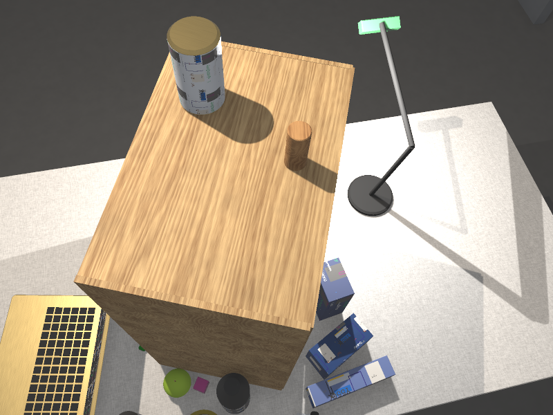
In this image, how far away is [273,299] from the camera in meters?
0.556

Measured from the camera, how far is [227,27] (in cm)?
276.0

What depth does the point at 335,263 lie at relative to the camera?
1040 millimetres

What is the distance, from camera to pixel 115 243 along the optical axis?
57.9cm

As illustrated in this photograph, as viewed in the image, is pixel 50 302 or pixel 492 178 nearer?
pixel 50 302

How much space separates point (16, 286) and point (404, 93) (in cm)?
212.9

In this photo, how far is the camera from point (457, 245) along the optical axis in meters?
1.248

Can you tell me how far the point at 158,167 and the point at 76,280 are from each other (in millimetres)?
177

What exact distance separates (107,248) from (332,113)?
36.1cm

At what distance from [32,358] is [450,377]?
95.3 cm

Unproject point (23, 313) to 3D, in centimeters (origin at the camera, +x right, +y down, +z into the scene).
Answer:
(-59.2, 24.8, 110.3)

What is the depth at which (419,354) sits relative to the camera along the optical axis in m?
1.113

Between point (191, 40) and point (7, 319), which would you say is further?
point (7, 319)

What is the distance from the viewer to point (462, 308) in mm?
1169

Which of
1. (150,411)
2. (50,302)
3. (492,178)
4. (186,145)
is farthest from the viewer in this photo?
(492,178)

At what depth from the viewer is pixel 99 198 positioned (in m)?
1.263

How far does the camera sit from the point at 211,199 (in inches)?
24.14

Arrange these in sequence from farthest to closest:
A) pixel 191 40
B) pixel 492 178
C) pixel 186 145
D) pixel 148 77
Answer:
pixel 148 77
pixel 492 178
pixel 186 145
pixel 191 40

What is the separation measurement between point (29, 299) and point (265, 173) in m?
0.793

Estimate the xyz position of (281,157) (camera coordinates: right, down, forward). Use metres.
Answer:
(0.007, -0.069, 0.648)

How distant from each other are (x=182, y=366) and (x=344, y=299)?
1.254ft

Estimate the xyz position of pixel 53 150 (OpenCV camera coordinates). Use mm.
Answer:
(-1095, -280, 2316)

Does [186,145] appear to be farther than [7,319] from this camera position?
No
